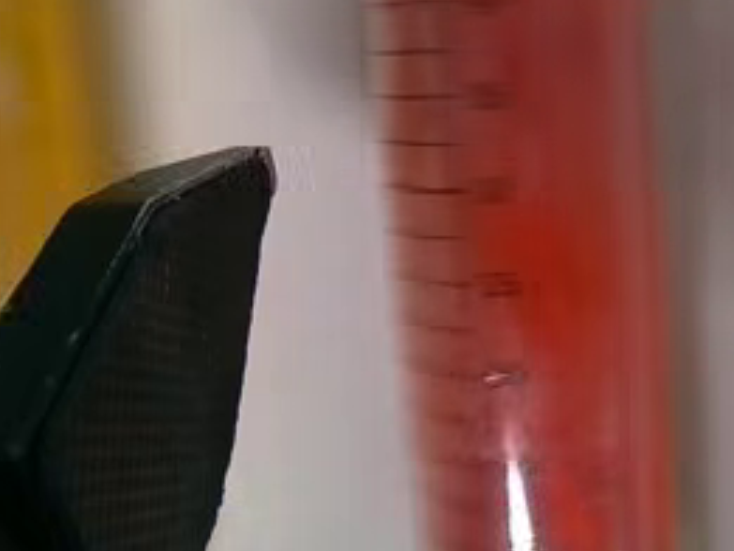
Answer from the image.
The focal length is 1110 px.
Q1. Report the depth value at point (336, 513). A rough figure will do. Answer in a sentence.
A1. The camera is 13 cm from point (336, 513).

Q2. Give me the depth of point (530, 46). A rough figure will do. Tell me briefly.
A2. Somewhere near 10 cm.

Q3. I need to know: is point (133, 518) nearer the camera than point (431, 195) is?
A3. yes

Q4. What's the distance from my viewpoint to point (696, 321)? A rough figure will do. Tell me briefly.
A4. Roughly 13 cm.

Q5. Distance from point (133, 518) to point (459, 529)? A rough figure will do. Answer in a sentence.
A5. That's roughly 5 cm.

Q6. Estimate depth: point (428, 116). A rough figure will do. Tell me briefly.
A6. Maybe 11 cm.

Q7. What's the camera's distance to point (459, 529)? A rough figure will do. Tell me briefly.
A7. Looks like 12 cm.

